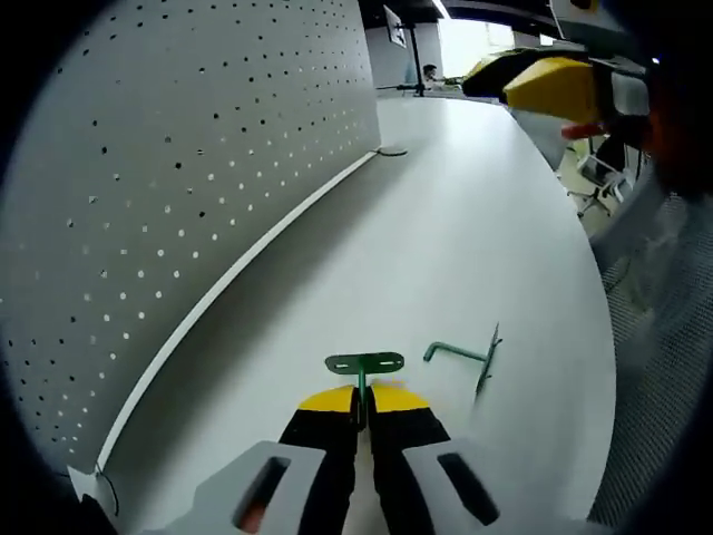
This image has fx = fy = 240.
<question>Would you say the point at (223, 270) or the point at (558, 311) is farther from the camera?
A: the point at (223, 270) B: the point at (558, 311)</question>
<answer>A</answer>
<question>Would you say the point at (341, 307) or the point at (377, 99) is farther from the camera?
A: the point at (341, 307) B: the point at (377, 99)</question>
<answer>B</answer>
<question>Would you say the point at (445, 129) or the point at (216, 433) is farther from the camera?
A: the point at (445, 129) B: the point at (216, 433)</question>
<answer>A</answer>
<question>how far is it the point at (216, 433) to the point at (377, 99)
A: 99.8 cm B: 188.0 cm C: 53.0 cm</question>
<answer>B</answer>
